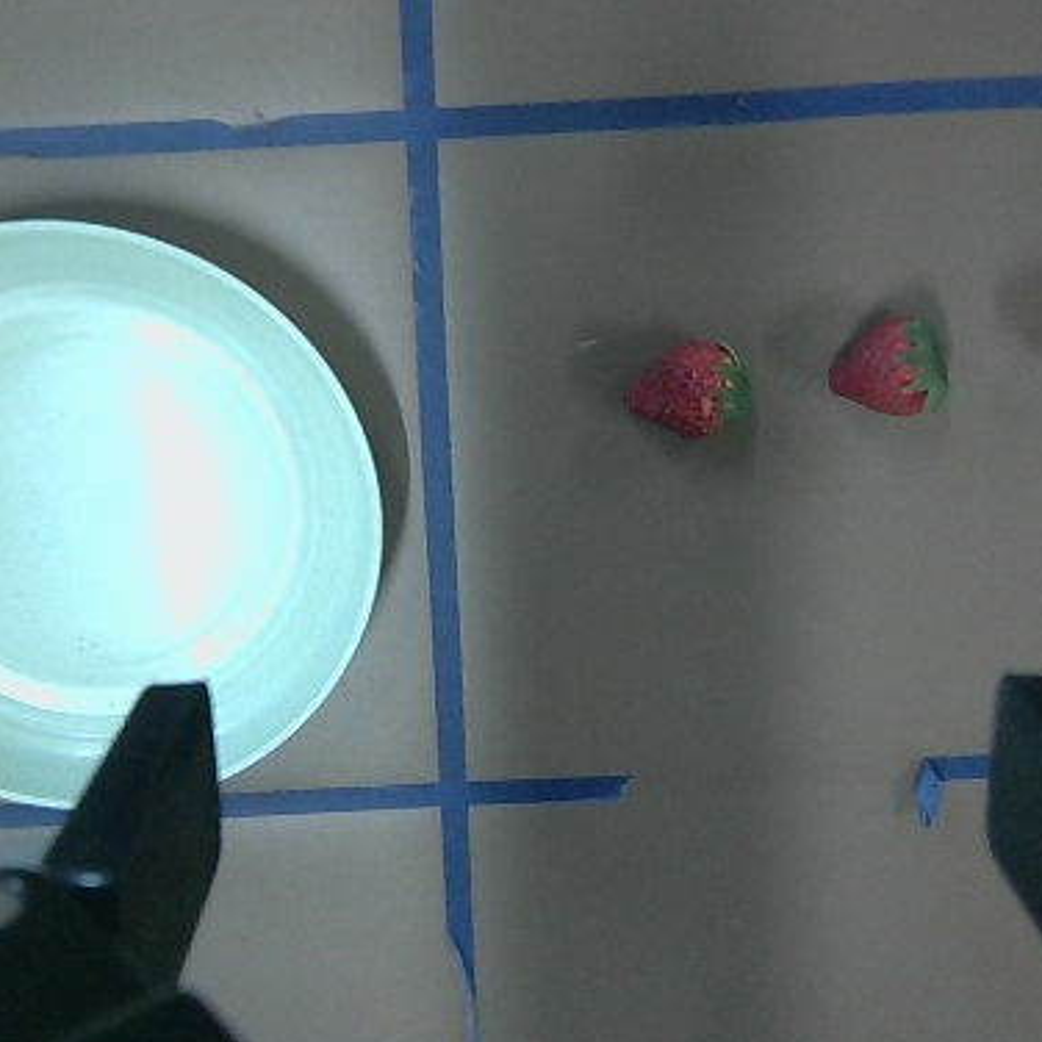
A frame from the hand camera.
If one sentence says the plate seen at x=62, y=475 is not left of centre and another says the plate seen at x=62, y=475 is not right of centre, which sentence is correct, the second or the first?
The second.
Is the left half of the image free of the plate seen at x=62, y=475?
No.
